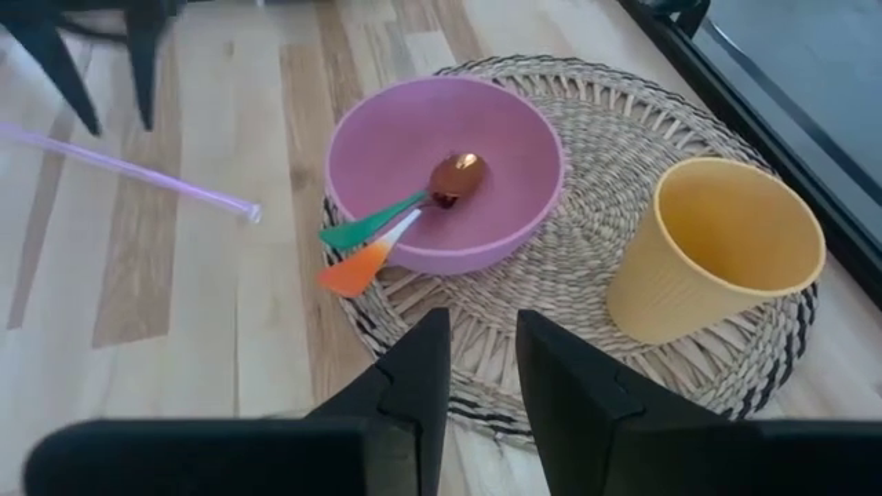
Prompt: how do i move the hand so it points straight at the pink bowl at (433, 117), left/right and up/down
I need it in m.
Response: 0.018 metres to the left, then 0.029 metres up

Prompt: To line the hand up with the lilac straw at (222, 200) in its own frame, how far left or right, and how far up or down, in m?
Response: 0.186 metres to the left, then 0.033 metres down

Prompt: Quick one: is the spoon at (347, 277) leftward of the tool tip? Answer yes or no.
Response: yes

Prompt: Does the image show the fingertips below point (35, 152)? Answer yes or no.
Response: yes

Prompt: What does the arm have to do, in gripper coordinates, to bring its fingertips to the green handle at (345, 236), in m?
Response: 0.063 metres to the left, then 0.023 metres down, then 0.131 metres forward

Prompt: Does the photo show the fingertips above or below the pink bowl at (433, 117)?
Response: below

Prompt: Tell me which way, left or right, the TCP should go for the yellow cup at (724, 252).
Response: right

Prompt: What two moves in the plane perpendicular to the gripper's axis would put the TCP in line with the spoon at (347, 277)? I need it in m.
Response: 0.054 metres to the left, then 0.028 metres down

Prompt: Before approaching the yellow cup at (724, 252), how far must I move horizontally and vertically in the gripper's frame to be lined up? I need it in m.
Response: 0.155 metres to the right, then 0.039 metres down

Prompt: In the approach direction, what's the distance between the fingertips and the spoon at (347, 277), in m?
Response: approximately 0.089 metres

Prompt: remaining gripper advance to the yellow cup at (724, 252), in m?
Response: approximately 0.149 metres

